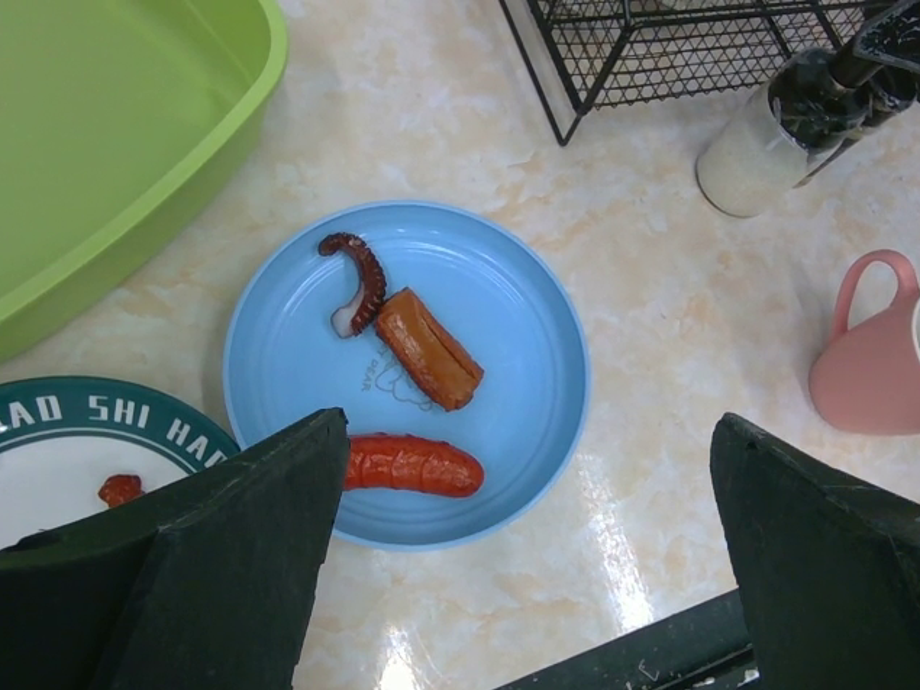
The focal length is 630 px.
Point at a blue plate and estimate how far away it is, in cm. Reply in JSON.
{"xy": [297, 370], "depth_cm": 34.6}
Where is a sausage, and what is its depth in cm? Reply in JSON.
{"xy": [403, 463], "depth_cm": 32.4}
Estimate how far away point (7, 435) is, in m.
0.29
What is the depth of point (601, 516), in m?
0.37
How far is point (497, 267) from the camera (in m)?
0.39
